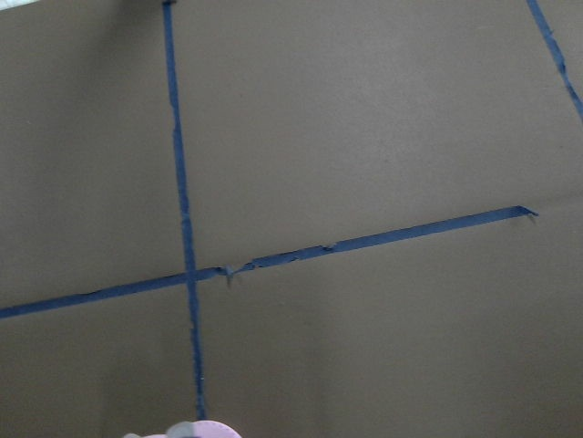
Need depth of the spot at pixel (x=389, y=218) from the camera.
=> 0.393 m
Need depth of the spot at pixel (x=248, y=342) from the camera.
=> 0.371 m
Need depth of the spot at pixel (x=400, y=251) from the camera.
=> 0.382 m
